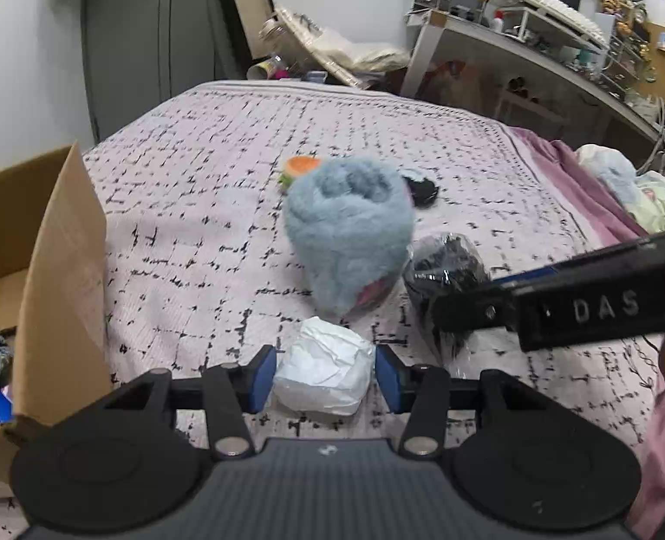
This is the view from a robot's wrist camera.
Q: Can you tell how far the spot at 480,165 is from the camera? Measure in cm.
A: approx. 40.2 centimeters
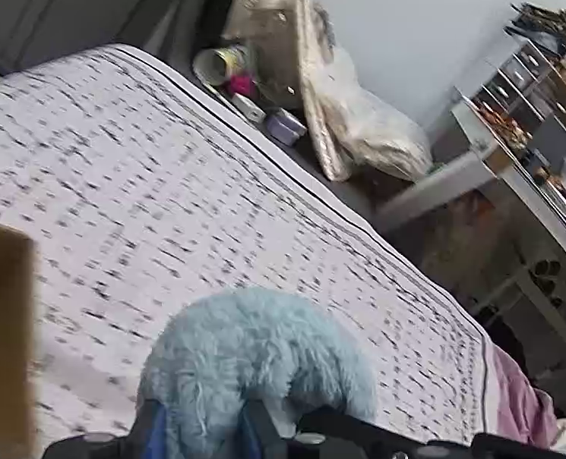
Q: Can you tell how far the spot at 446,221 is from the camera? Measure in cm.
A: approx. 117.6 centimeters
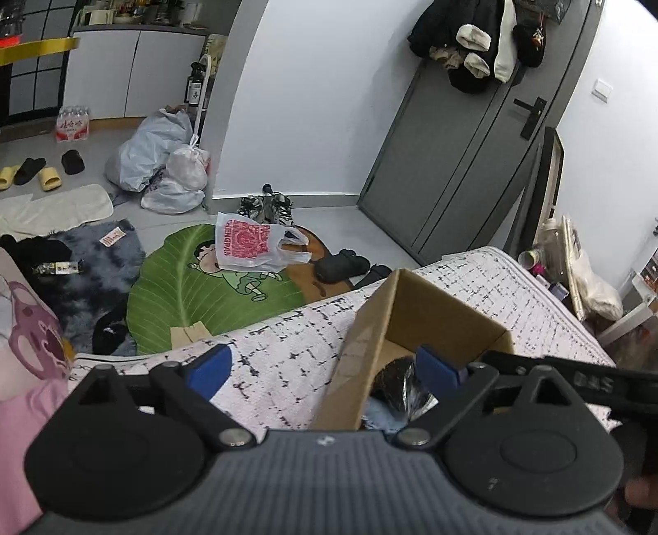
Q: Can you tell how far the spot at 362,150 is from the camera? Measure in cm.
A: approx. 155.5 centimeters
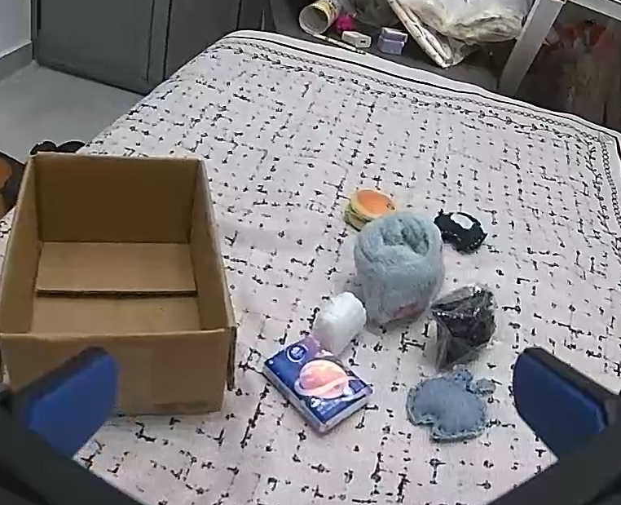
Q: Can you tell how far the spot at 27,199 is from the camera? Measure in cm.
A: approx. 46.4 centimeters
